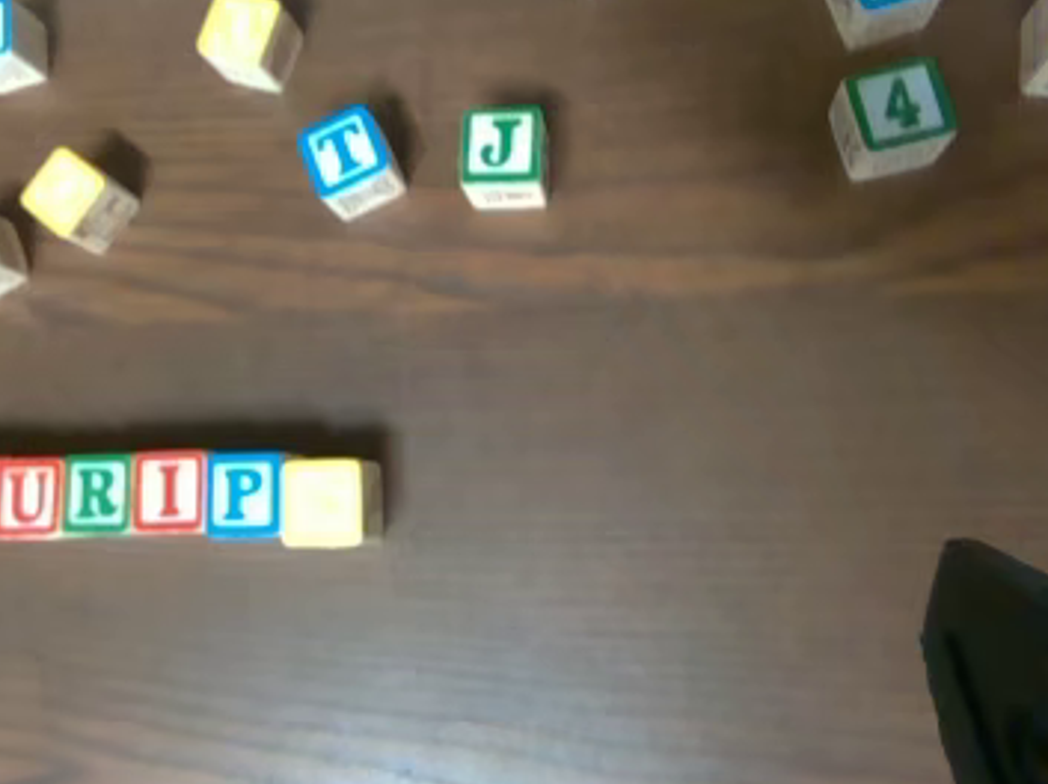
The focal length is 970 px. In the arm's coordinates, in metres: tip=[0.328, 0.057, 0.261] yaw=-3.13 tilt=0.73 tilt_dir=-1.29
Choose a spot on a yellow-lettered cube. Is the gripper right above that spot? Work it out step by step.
Yellow-lettered cube: pixel (333, 485)
Spot straight below the gripper: (581, 593)
Offset right in the image ≈ -0.085 m
Offset up in the image ≈ 0.037 m
Image right, in the arm's axes = (cos(yaw), sin(yaw)) = (cos(-3.13), sin(-3.13)) = (-1.000, -0.012)
Image up, in the arm's axes = (-sin(yaw), cos(yaw)) = (0.012, -1.000)
Move = offset right × image right + offset up × image up = -0.085 × (-1.000, -0.012) + 0.037 × (0.012, -1.000) = (0.085, -0.036) m
New position = tip + move = (0.328, 0.057) + (0.085, -0.036) = (0.413, 0.021) m
Length of the move = √(0.085² + (-0.036)²) = 0.092 m
Lined up (within 0.02 m)? 0.092 ≥ 0.02, so no
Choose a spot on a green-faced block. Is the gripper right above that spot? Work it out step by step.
Green-faced block: pixel (96, 470)
Spot straight below the gripper: (581, 593)
Offset right in the image ≈ -0.181 m
Offset up in the image ≈ 0.043 m
Image right, in the arm's axes = (cos(yaw), sin(yaw)) = (cos(-3.13), sin(-3.13)) = (-1.000, -0.012)
Image up, in the arm's axes = (-sin(yaw), cos(yaw)) = (0.012, -1.000)
Move = offset right × image right + offset up × image up = -0.181 × (-1.000, -0.012) + 0.043 × (0.012, -1.000) = (0.182, -0.041) m
New position = tip + move = (0.328, 0.057) + (0.182, -0.041) = (0.510, 0.016) m
Length of the move = √(0.182² + (-0.041)²) = 0.187 m
Lined up (within 0.02 m)? 0.187 ≥ 0.02, so no
